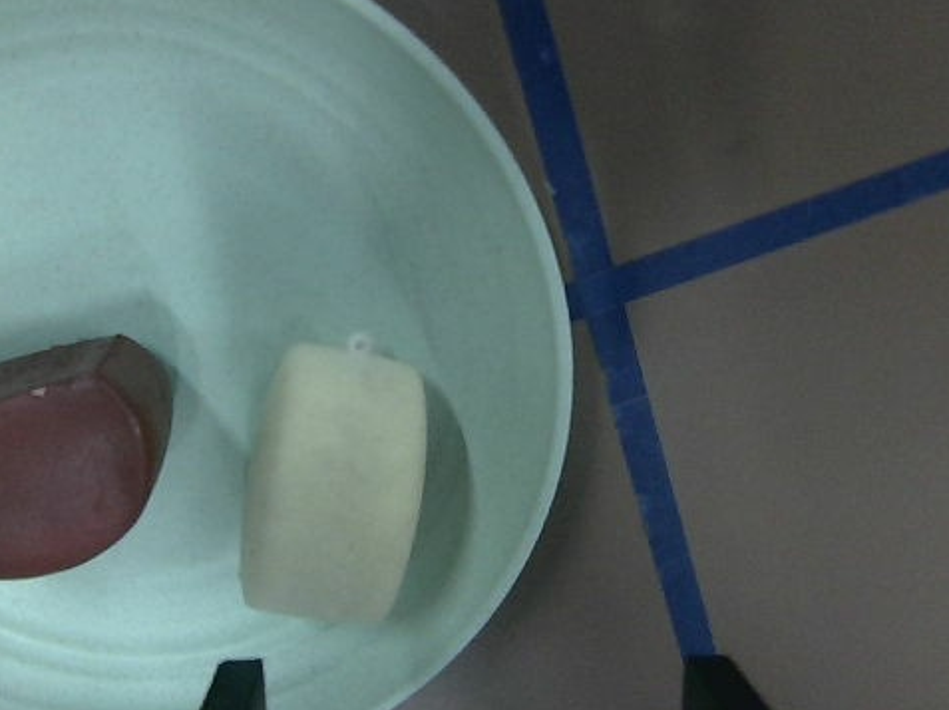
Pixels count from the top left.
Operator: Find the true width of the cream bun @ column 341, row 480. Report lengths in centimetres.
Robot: Probably around 3.9 cm.
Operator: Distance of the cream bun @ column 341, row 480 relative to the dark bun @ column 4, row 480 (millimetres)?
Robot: About 70 mm.
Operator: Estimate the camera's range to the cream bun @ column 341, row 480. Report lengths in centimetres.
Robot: Close to 20.9 cm.
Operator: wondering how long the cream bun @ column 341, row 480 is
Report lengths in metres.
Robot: Looks like 0.065 m.
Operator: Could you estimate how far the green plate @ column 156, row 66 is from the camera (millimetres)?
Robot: Maybe 196 mm.
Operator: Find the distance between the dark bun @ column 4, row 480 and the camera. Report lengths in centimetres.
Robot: I'd estimate 18.5 cm.
